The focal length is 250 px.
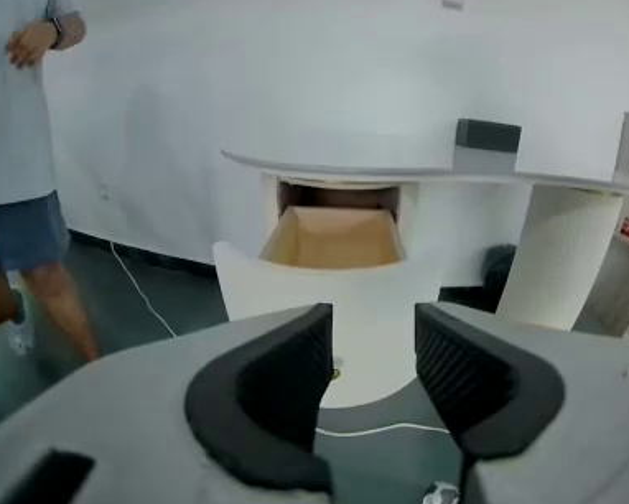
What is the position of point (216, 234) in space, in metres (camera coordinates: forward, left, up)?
(1.218, 0.471, 0.070)

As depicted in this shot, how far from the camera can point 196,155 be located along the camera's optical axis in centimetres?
104.1

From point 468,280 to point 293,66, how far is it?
1199mm

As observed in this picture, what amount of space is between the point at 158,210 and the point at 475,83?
1568mm

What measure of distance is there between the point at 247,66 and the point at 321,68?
0.992 feet

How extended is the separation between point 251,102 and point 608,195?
1.22 metres

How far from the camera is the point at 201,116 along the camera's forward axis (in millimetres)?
949

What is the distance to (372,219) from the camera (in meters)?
0.48

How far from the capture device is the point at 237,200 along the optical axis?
1.10m

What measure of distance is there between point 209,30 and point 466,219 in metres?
1.34

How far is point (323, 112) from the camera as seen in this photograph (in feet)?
2.74

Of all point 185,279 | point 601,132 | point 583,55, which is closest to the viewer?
point 583,55

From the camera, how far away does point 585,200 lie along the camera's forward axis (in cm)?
38.6

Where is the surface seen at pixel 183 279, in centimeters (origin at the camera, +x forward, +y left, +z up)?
(138.0, 71.2, -16.7)

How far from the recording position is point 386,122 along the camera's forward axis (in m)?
0.80

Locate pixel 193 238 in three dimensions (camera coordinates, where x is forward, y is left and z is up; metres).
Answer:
(1.265, 0.610, 0.051)

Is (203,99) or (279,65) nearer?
(279,65)

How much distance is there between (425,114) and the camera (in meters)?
0.75

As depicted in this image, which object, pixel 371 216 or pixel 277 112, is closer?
pixel 371 216

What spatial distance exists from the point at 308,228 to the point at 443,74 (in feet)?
2.50

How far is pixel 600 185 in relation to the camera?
291 millimetres

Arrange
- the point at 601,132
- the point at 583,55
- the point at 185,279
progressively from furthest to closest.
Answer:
1. the point at 185,279
2. the point at 601,132
3. the point at 583,55

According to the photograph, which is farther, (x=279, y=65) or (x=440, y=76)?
(x=279, y=65)
